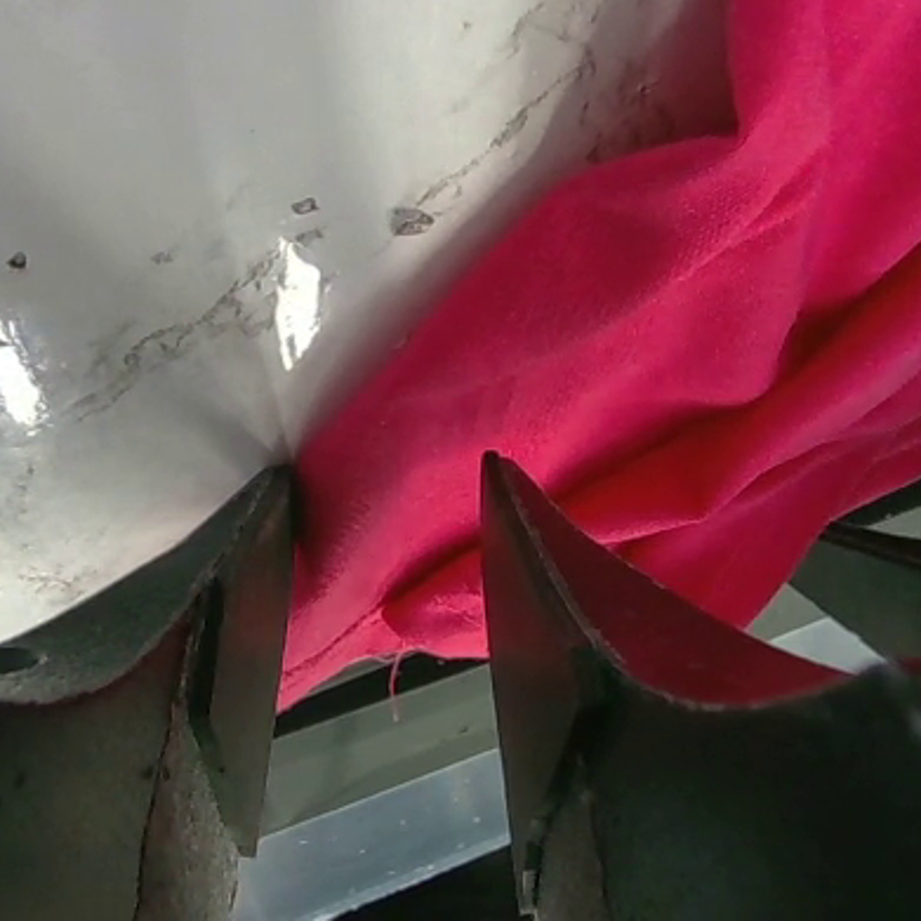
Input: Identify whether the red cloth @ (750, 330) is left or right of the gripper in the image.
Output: Right.
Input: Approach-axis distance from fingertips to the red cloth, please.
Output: 1.4 centimeters.
